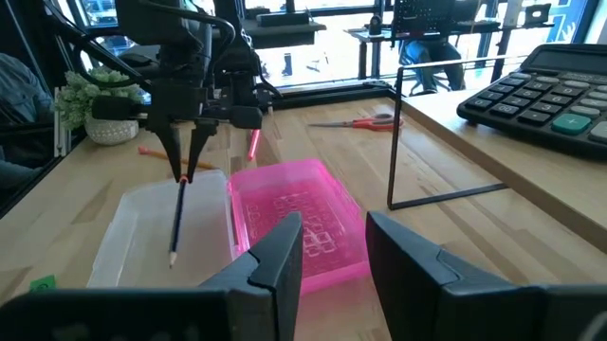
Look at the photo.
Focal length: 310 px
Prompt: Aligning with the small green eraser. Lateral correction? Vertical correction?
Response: left by 11.2 inches, then down by 6.5 inches

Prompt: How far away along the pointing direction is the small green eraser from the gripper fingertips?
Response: 6.4 inches

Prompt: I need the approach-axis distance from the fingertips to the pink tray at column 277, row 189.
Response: 12.4 inches

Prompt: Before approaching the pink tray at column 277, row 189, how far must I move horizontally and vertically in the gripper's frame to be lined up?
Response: left by 2.2 inches, then down by 4.9 inches

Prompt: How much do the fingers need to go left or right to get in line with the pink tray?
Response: left by 2.2 inches

